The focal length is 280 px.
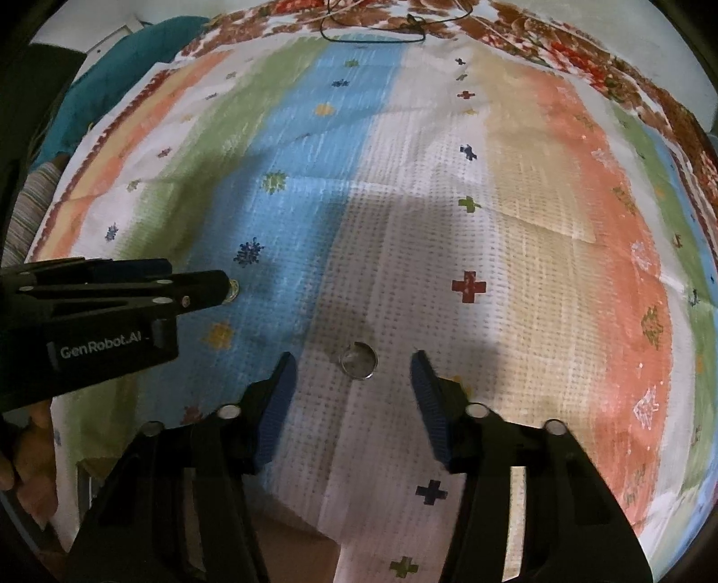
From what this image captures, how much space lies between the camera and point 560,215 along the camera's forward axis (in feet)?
0.54

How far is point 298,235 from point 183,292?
88mm

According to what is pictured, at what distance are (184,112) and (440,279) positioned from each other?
390mm

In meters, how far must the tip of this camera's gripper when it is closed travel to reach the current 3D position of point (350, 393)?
0.02

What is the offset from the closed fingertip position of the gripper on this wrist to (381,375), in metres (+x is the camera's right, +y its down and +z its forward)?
(0.010, 0.005, 0.007)

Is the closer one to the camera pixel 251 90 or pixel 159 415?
pixel 159 415

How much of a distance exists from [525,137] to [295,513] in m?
0.34

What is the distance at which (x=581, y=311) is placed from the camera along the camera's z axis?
13.8 centimetres

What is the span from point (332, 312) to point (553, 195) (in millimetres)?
193

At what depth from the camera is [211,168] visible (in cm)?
20.8

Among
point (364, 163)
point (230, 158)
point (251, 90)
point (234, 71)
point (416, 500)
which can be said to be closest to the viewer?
point (416, 500)

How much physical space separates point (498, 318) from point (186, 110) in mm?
429

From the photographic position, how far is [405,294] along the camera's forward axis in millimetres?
150

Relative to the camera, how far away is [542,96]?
0.24 m

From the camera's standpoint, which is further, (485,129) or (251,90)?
(251,90)

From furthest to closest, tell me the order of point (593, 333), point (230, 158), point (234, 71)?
point (234, 71), point (230, 158), point (593, 333)

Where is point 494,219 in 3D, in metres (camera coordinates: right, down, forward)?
(0.090, -0.049, 0.163)

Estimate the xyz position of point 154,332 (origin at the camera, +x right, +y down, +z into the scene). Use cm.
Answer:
(-5.8, 1.1, 6.2)

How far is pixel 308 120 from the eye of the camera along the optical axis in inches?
8.62

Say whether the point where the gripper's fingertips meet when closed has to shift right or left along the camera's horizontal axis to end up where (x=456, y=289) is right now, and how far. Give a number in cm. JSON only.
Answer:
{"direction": "right", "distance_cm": 5.4}

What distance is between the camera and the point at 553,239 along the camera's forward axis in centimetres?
15.6

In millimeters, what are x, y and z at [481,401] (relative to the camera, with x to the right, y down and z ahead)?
(64, 56, 126)

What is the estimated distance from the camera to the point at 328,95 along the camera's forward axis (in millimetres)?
235

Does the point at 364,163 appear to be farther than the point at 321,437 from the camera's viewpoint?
Yes

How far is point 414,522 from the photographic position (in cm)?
10.5

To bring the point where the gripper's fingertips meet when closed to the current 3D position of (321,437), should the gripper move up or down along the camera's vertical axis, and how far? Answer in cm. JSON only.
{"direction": "down", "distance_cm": 3.8}

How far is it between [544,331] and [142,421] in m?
0.27
